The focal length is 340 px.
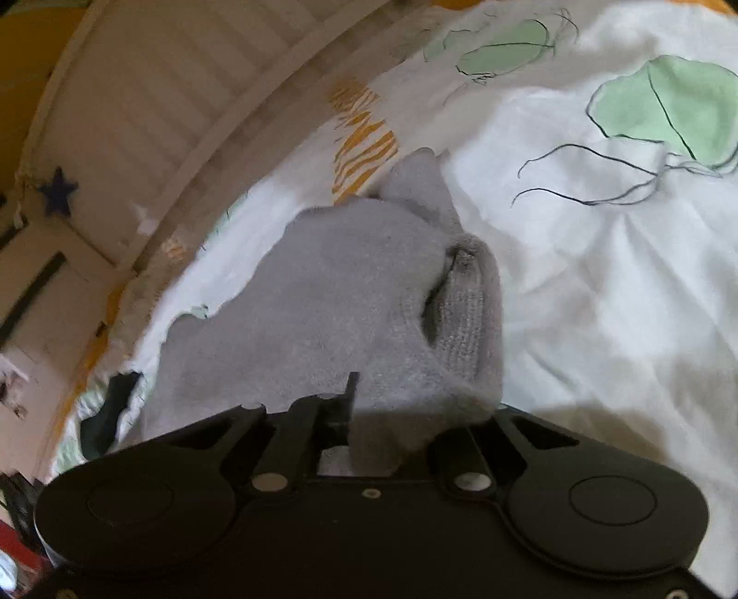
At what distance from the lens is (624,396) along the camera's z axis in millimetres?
71

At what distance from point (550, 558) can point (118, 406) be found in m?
0.79

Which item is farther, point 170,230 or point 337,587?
point 170,230

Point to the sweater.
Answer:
[350, 295]

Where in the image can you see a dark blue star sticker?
(57, 191)

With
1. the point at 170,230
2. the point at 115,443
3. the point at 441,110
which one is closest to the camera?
the point at 441,110

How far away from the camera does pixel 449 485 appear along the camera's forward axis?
5.5 centimetres

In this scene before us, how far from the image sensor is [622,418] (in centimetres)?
6.9

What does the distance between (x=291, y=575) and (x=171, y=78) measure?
130.3 cm

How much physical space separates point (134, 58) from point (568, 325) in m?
1.39

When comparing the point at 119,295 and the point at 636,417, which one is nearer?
the point at 636,417

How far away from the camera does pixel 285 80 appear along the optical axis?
87.2 centimetres

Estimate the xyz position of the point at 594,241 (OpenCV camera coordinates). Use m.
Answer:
(0.078, -0.022, 0.101)

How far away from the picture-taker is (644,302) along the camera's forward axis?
7.8 cm

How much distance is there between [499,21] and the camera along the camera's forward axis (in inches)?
13.39

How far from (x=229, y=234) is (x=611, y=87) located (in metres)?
0.62

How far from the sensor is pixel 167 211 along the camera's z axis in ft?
3.68

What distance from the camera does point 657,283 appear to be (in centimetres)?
7.6

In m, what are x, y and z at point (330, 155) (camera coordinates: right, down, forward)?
(-0.062, -0.218, 0.470)
